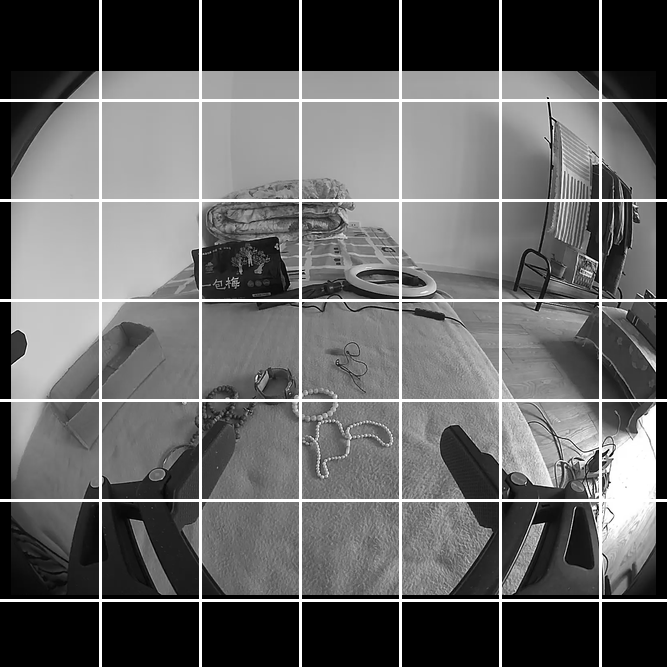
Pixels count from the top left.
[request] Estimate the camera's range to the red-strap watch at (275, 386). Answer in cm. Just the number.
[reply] 36.1
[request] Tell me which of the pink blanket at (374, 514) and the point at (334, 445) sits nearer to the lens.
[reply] pink blanket at (374, 514)
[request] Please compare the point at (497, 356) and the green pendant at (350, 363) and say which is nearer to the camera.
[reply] green pendant at (350, 363)
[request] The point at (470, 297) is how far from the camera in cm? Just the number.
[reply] 139.1
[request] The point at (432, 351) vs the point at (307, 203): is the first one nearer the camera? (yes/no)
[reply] Yes
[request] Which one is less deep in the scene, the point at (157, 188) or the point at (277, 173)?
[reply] point at (157, 188)
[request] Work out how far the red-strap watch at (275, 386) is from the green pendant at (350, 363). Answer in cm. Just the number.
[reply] 12.3
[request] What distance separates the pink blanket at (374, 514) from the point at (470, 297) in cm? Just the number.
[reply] 152.6
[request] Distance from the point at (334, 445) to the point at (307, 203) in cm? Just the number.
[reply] 111.2
